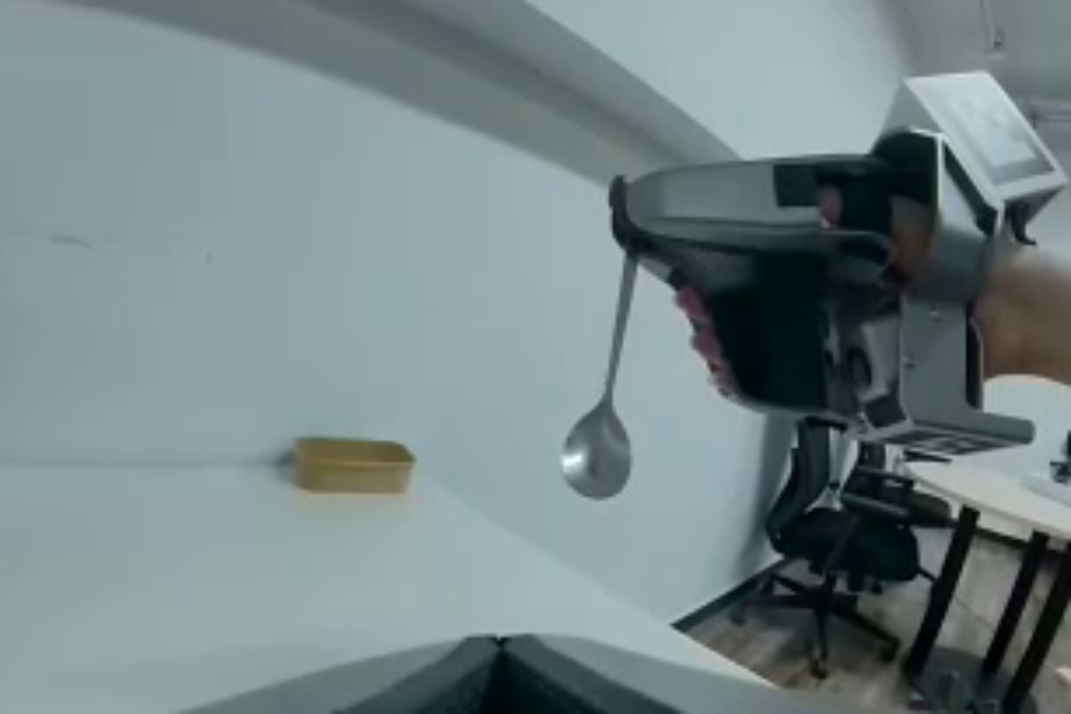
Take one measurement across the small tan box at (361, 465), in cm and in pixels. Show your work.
Actual span ≈ 15.8 cm
Edge pixels: (295, 465), (411, 465)
Span in pixels = 411 − 295 = 116 px
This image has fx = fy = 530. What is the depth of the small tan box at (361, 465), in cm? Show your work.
Distance from the camera = focal length × actual span ÷ span in pixels = 530 × 15.8 ÷ 116 = 72.2 cm
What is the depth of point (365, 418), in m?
0.858
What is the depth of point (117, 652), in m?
0.311
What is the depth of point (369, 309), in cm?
83.2
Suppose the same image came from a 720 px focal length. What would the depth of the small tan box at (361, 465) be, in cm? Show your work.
Distance from the camera = focal length × actual span ÷ span in pixels = 720 × 15.8 ÷ 116 = 98.1 cm
